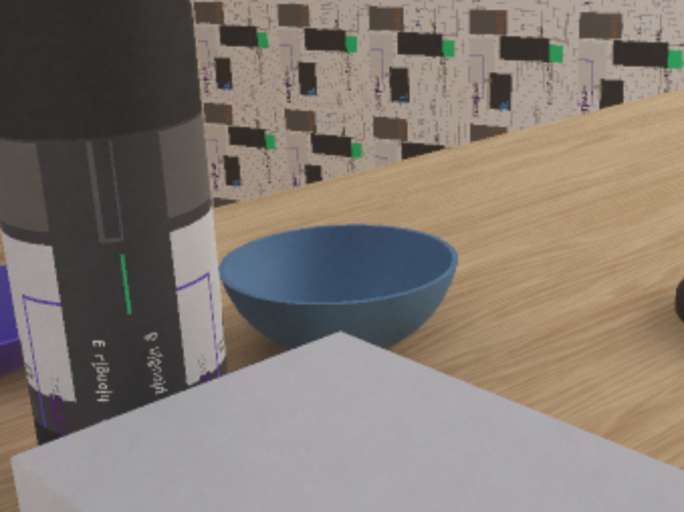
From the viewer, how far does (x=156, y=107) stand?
1.254 ft

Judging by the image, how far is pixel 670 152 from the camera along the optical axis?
91.0cm

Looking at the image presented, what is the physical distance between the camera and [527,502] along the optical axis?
0.981ft

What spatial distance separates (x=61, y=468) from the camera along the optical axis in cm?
33.0
